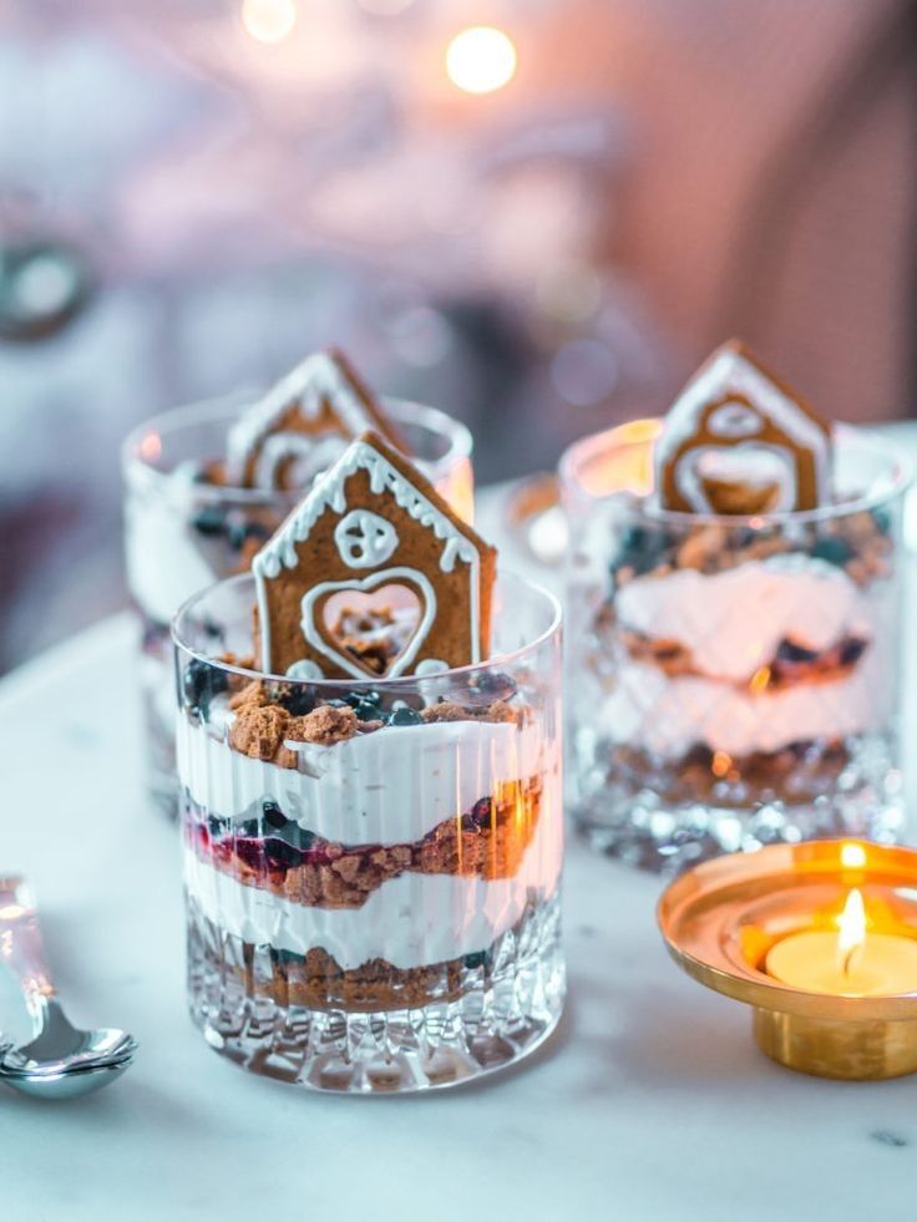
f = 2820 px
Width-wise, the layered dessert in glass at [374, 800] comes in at 79mm.
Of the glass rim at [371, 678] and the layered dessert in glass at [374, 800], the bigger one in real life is the layered dessert in glass.
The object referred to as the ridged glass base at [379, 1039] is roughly 79mm long.
